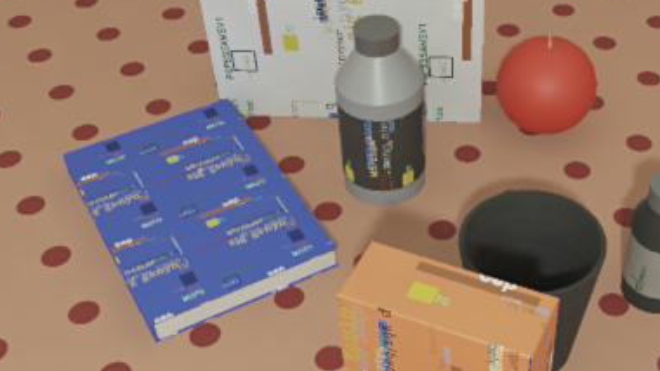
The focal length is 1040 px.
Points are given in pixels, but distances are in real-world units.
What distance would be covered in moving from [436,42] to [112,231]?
0.26m

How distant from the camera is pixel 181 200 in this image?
0.74 metres

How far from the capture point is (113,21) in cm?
93.8

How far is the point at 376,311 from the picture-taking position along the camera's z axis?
443 mm

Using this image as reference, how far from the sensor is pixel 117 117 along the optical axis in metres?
0.84

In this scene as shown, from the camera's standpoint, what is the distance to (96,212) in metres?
0.73

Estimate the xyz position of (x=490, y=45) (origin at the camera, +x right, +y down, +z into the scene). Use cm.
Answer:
(13.6, -11.8, 87.4)

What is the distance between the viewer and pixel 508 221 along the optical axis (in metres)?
0.61

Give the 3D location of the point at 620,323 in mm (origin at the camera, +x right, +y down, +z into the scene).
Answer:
(185, 88, 644)

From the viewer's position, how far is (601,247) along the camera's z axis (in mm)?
569

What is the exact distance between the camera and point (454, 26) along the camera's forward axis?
744 millimetres

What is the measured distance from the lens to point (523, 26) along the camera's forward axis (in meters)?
0.89

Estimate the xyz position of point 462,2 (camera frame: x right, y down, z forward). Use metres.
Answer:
(0.094, -0.129, 0.729)
